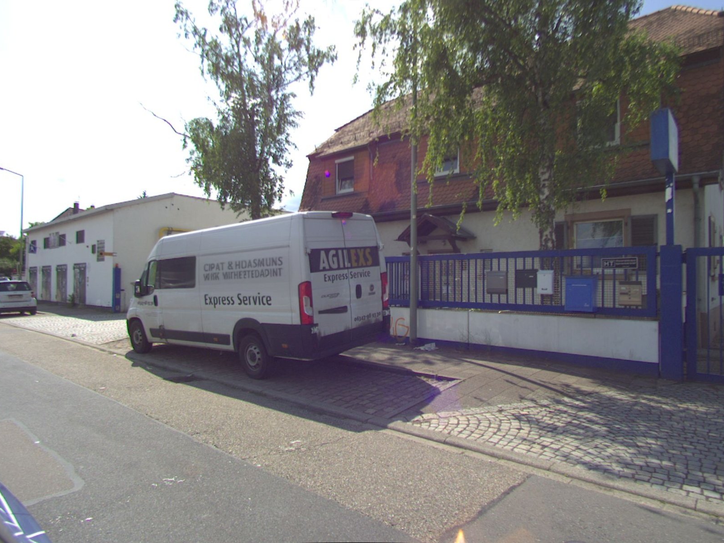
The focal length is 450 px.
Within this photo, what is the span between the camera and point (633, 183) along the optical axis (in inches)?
408

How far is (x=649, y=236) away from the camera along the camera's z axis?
10.6 m

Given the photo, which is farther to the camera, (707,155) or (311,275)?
(707,155)

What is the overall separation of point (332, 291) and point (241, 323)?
159 cm

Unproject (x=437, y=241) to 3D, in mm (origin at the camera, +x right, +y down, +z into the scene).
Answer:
(2284, -883, 13638)

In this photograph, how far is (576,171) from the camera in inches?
317

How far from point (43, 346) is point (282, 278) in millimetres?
8181

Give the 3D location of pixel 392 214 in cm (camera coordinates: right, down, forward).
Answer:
(101, -183, 1490)

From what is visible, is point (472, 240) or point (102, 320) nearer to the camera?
point (472, 240)

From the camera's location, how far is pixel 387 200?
15589 millimetres

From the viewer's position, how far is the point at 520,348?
26.4 ft

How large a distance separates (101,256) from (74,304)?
213 inches

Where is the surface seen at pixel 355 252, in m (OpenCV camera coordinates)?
(-0.10, -0.30, 7.26)

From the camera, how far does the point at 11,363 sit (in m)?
8.63

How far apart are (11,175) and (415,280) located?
3266 centimetres

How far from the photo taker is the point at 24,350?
411 inches

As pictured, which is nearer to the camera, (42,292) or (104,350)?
(104,350)

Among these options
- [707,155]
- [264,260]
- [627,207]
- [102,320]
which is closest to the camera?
[264,260]

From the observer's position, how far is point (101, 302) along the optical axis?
21.1 meters

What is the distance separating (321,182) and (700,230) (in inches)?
494

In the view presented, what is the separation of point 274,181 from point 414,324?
807 cm

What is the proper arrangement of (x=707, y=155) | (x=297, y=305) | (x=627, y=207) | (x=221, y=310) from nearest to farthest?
(x=297, y=305)
(x=221, y=310)
(x=707, y=155)
(x=627, y=207)

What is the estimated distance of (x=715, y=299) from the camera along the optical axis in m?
6.49
